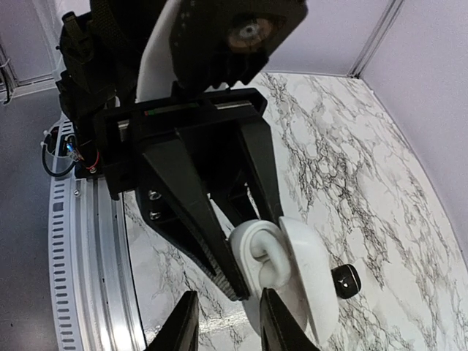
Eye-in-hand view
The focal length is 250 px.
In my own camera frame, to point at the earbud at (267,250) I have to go up.
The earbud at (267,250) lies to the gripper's right.
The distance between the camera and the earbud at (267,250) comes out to ten centimetres.
